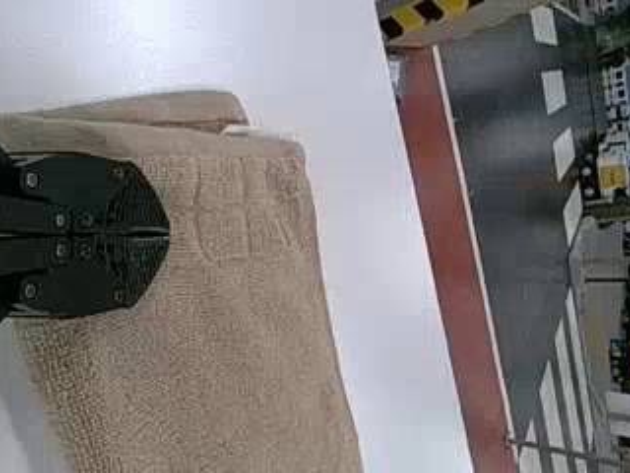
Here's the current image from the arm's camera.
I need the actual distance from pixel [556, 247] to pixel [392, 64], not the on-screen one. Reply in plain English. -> Straight-line distance, pixel [556, 247] to pixel [392, 64]: 363.8 cm.
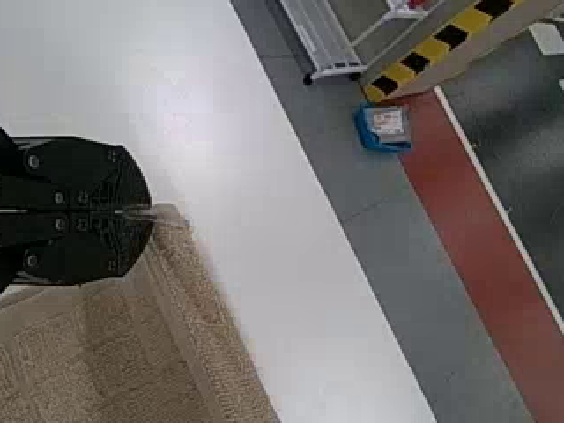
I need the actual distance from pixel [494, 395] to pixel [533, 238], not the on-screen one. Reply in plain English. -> Straight-line distance, pixel [494, 395] to pixel [533, 238]: 143.9 cm.
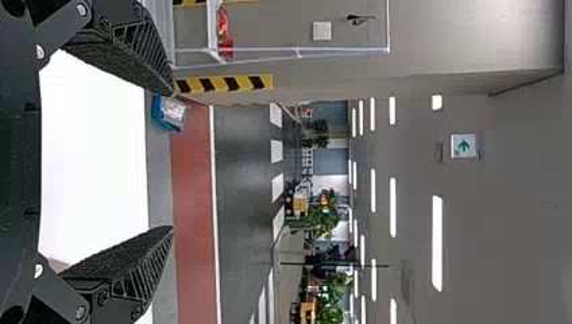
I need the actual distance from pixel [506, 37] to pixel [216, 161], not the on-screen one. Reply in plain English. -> Straight-line distance, pixel [506, 37] to pixel [216, 161]: 272.6 cm.
